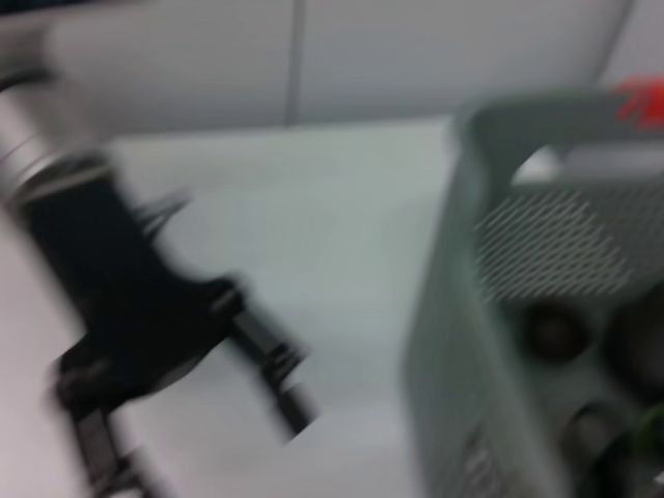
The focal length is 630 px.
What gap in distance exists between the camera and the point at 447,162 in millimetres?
657

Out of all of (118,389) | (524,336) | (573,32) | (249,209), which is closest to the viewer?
(118,389)

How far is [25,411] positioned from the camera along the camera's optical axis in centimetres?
40.4

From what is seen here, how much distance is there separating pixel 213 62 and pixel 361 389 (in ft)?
1.175

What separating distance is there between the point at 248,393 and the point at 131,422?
76mm

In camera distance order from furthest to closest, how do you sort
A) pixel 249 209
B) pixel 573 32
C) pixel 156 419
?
pixel 573 32 > pixel 249 209 > pixel 156 419

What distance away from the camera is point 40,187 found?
0.310 m

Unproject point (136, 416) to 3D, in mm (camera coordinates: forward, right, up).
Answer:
(410, -131, -106)

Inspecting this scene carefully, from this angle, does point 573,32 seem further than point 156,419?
Yes

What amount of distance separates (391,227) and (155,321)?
308mm

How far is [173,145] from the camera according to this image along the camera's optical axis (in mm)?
625

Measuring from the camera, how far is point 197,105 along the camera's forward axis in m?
0.644

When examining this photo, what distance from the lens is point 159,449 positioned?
1.298 ft

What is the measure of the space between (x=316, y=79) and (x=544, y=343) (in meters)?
0.353

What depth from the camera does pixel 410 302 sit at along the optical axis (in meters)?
0.508

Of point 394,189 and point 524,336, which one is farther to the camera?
point 394,189

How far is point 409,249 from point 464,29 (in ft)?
0.834

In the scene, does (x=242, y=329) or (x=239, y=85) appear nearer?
(x=242, y=329)

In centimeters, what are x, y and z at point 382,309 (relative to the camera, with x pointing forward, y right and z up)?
(49.9, 3.5, -4.6)

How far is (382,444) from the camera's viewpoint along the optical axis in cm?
41.4

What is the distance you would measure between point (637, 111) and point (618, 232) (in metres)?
0.098

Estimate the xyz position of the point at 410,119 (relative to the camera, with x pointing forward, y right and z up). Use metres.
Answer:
(0.714, 0.082, 0.150)

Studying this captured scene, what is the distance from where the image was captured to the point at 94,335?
0.291m
